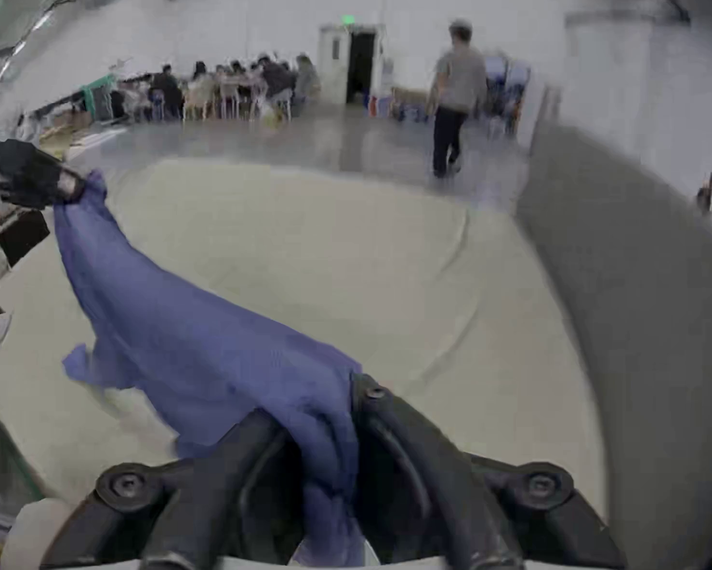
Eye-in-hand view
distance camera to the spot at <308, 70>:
4006 mm
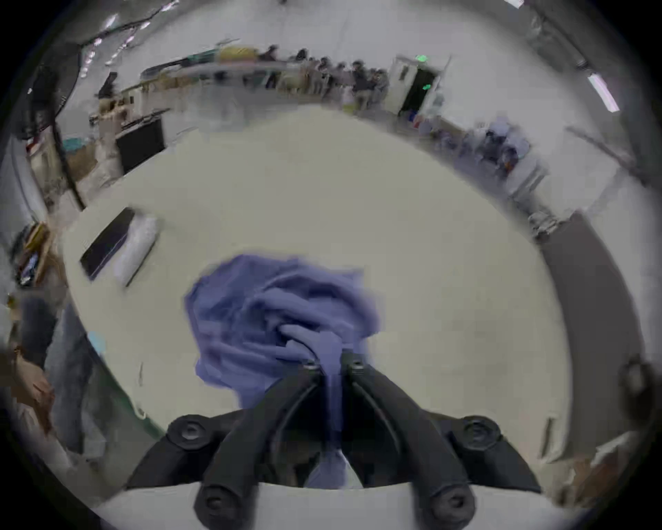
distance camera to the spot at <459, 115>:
3900 mm
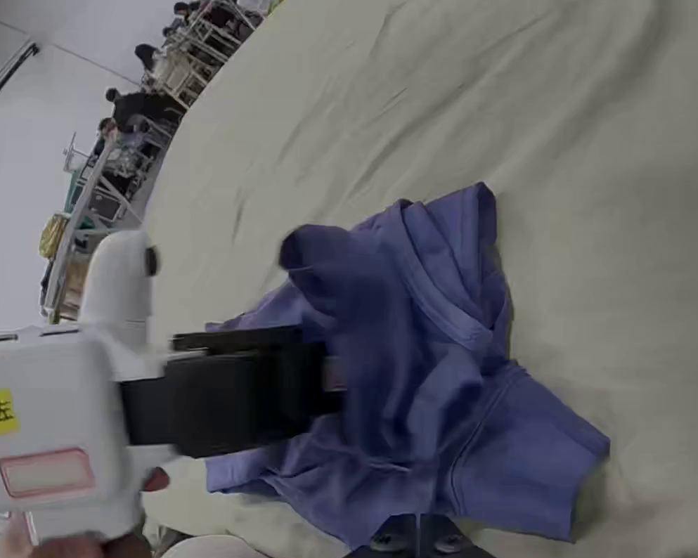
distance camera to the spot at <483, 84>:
271 mm
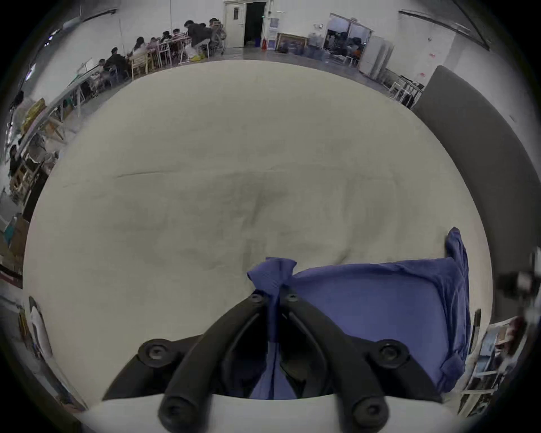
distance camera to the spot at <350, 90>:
499 mm
